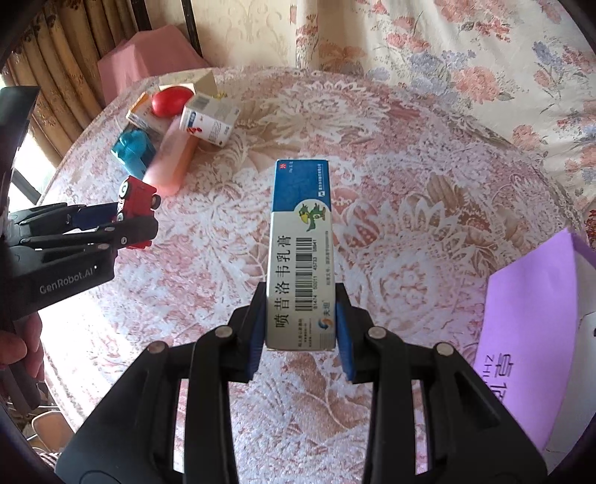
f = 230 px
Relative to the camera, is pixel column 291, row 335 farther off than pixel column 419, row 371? Yep.
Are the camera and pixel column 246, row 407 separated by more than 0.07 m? Yep.
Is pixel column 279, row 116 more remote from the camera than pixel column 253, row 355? Yep.
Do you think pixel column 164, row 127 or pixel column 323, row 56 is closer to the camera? Pixel column 164, row 127 is closer to the camera.
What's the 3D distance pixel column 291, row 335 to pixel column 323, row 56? Estimated: 0.693 m.
